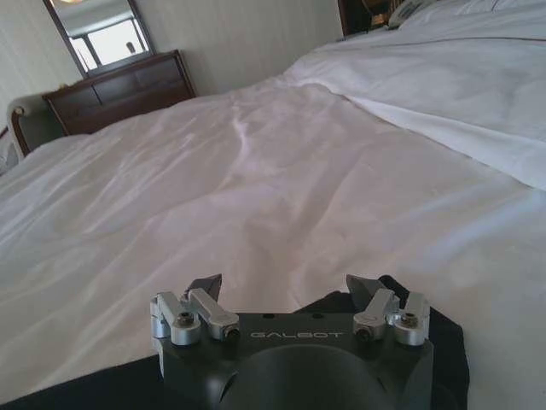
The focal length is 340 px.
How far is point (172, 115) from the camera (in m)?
1.211
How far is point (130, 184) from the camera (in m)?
0.586
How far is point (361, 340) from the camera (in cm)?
12.2
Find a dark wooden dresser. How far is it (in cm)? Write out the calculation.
Pixel: (154, 83)
Edge pixels: (57, 116), (186, 72)
Size in pixels = sqrt((186 - 57)^2 + (116 - 72)^2) = 136 px
Physical size ≈ 110.3 cm
Depth = focal length * physical size / size in pixels = 340 * 110.3 / 136 = 275.8 cm
